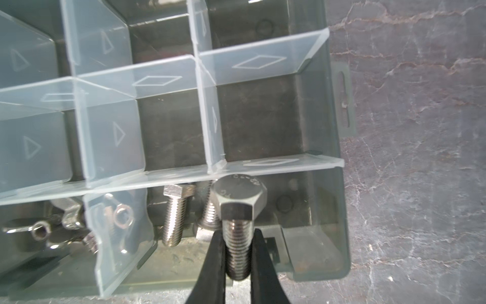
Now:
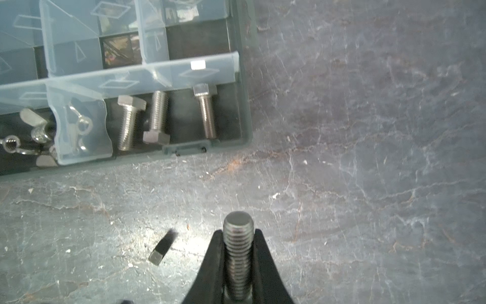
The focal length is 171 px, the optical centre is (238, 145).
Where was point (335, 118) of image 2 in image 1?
[435, 227]
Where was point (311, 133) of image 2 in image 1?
[401, 244]
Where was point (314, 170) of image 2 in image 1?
[402, 289]
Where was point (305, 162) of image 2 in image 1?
[390, 278]
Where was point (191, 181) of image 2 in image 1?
hidden
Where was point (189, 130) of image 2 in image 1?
hidden
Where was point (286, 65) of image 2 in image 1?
[375, 155]
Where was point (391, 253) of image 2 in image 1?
out of view
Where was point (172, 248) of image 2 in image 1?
out of view
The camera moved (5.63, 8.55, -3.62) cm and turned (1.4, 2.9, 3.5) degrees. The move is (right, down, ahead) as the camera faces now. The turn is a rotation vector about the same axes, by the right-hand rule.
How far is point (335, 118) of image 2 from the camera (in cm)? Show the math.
Match in image 1: (435, 227)
Lens distortion: small, but non-square pixels can throw off triangulation
Depth ≈ 18.6 cm
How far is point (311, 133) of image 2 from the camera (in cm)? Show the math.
Match in image 1: (401, 244)
Lens distortion: small, but non-square pixels can throw off triangulation
Depth ≈ 18.6 cm
